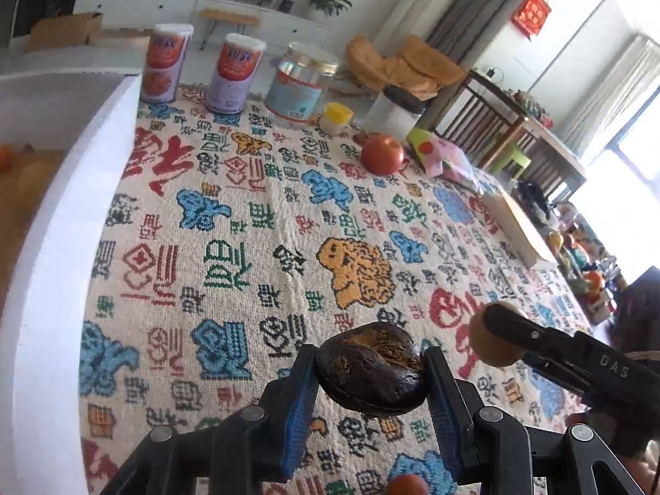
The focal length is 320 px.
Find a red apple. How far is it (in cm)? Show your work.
Location: (382, 153)
Edges: (361, 152), (404, 159)
Apparent span = sqrt((404 - 361)^2 + (159 - 152)^2) = 44 px
True span ≈ 6.9 cm
Depth = focal length * true span / apparent span = 320 * 6.9 / 44 = 50.2 cm
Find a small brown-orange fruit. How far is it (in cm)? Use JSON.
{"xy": [408, 491], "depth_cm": 19.5}
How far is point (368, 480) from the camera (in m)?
0.21
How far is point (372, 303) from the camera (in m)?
0.32
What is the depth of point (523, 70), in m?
2.16
